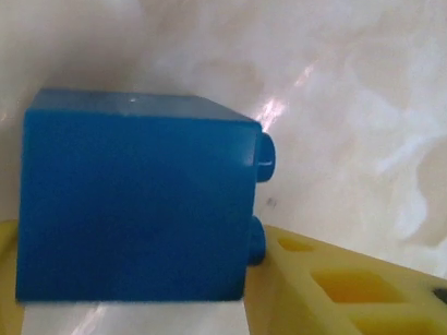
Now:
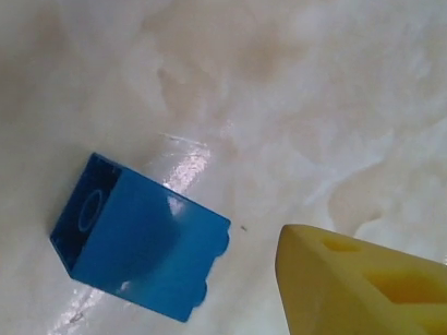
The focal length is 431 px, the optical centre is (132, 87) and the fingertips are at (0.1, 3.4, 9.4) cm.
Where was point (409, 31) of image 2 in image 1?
out of view
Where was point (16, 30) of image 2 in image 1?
out of view
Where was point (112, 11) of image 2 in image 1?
out of view
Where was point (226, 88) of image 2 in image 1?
out of view
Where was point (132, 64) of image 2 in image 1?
out of view
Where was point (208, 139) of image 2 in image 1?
[213, 64]
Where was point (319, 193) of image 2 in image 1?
[405, 155]
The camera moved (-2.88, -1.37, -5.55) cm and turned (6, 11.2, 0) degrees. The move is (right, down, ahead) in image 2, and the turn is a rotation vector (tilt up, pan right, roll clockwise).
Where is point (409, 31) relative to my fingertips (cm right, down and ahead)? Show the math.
In image 1: out of view, so can't triangulate
Depth ≈ 19.4 cm
Right of the camera ≈ 12.6 cm
Down from the camera ≈ -2.6 cm
Offset = (right, down, depth) − fingertips = (12.6, -2.6, 19.4) − (0.1, 3.4, 9.4) = (12.5, -6.0, 10.0) cm
Would the fingertips close on that exact spot? no
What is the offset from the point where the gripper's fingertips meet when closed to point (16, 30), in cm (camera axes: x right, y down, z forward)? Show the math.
In image 1: out of view, so can't triangulate
Depth ≈ 13.4 cm
Right of the camera = (x − centre x) × depth / focal length = (16 − 132) × 13.4 / 431 = -3.6 cm
Down from the camera = (y − centre y) × depth / focal length = (30 − 87) × 13.4 / 431 = -1.8 cm
Offset = (right, down, depth) − fingertips = (-3.6, -1.8, 13.4) − (0.1, 3.4, 9.4) = (-3.7, -5.2, 4.0) cm
Would the fingertips close on that exact spot? no
